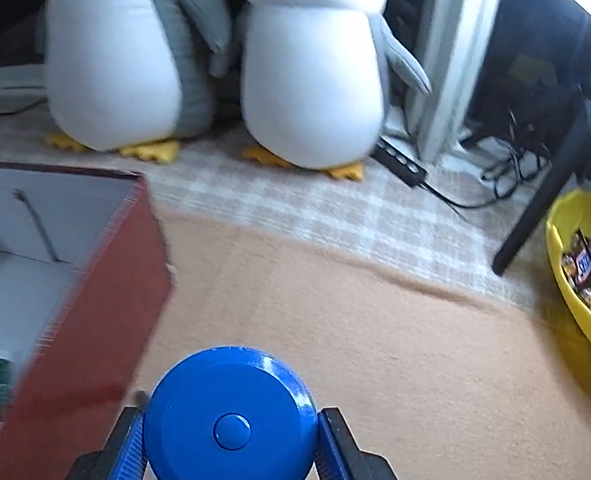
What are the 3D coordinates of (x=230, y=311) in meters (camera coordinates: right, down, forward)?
(-0.043, 0.047, 0.270)

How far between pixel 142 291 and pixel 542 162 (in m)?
0.328

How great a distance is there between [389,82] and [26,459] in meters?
0.352

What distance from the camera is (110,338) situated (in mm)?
193

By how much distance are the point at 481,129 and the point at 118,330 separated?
14.62 inches

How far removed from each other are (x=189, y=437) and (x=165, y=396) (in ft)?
0.043

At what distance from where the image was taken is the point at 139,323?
226 mm

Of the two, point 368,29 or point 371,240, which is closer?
point 368,29

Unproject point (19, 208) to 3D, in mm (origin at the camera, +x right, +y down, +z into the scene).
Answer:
(-184, -28, 239)

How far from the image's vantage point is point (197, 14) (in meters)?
0.304

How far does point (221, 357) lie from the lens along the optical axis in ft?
0.363

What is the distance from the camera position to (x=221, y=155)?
38.2cm

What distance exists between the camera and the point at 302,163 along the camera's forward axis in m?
0.358

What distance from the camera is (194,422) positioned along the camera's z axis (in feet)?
0.334

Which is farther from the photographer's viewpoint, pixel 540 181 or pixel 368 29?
pixel 540 181

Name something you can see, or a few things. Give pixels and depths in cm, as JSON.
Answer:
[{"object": "round blue tape measure", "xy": [231, 439], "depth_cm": 10.1}, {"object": "dark red box", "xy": [86, 355], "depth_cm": 16.9}]

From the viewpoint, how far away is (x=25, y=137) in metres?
0.402

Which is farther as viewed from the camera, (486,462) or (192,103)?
(192,103)
